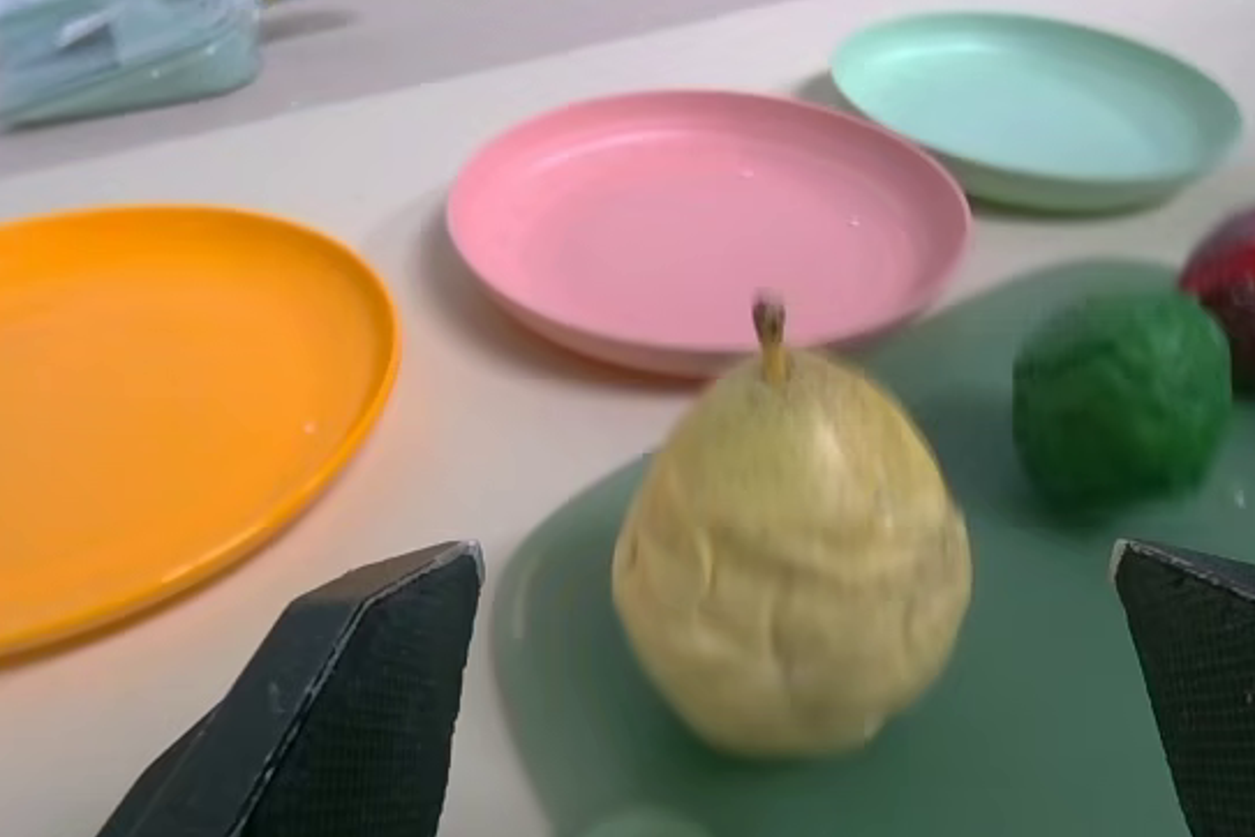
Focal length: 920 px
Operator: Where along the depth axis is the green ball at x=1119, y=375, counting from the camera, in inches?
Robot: 8.5 in
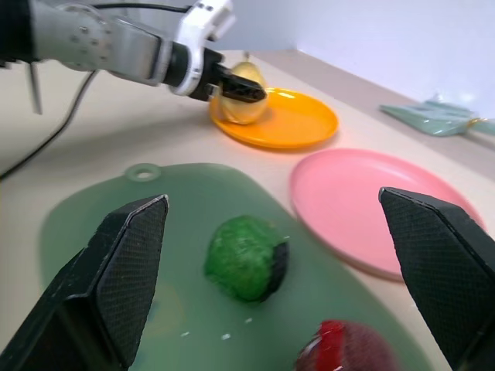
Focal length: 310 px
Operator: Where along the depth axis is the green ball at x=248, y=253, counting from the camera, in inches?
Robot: 7.5 in
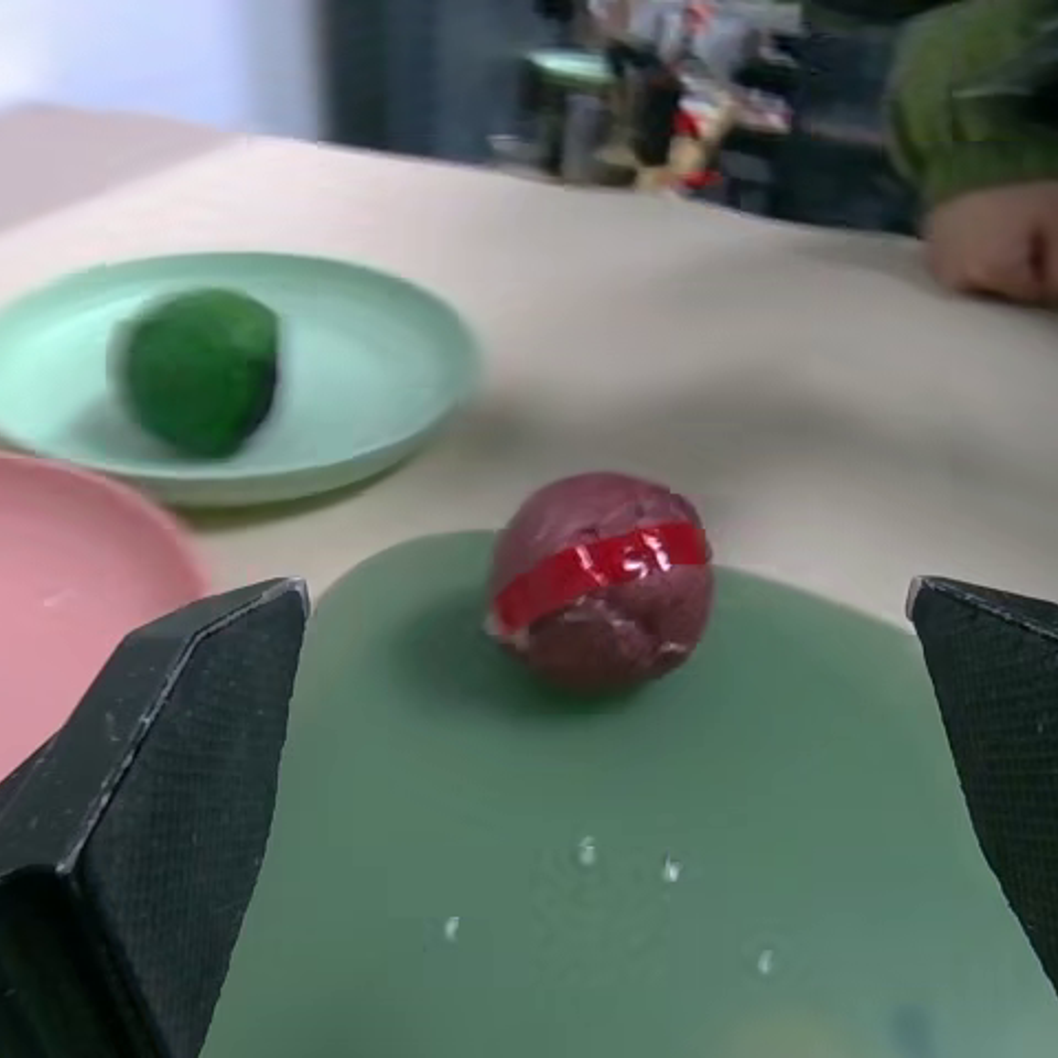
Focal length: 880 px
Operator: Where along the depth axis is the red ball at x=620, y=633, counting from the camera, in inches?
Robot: 8.2 in
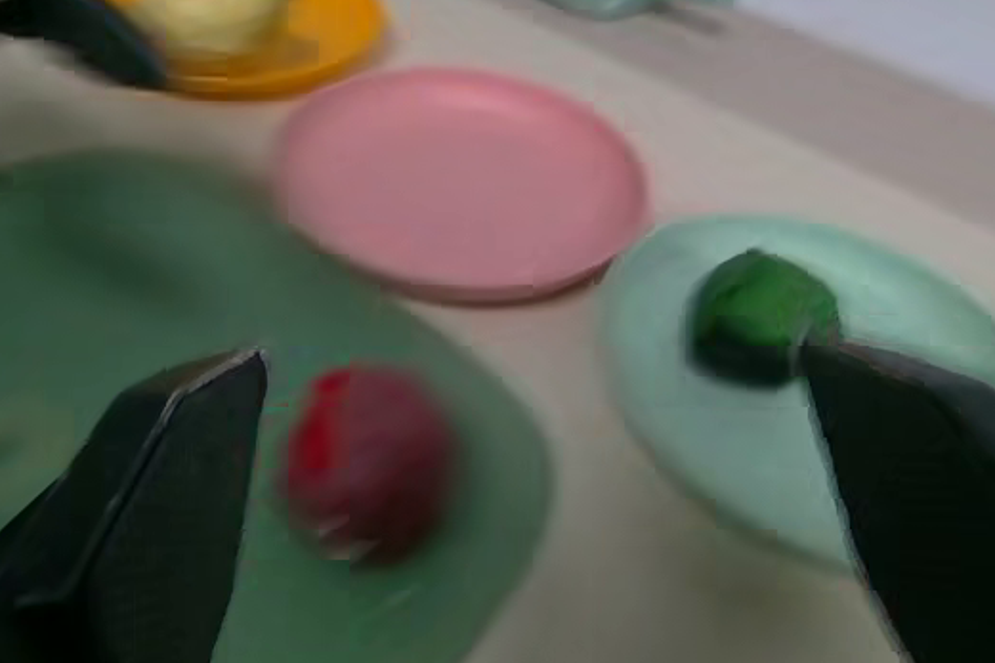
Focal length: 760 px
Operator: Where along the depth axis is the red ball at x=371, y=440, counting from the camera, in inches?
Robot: 8.4 in
